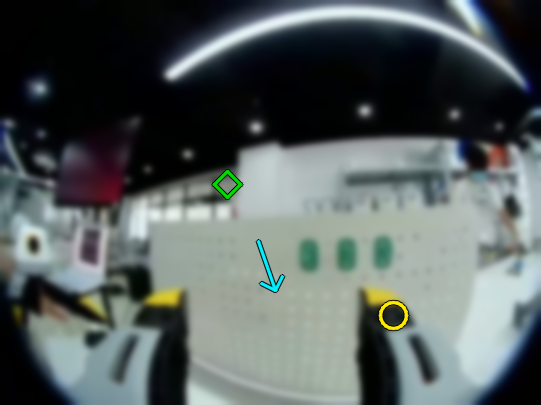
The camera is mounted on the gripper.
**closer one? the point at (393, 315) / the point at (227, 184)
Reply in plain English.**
Pretty sure it's the point at (393, 315).

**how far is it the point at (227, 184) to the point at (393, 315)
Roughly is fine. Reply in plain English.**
Straight line: 399 centimetres.

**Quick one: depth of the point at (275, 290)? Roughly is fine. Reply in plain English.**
Looks like 25 centimetres.

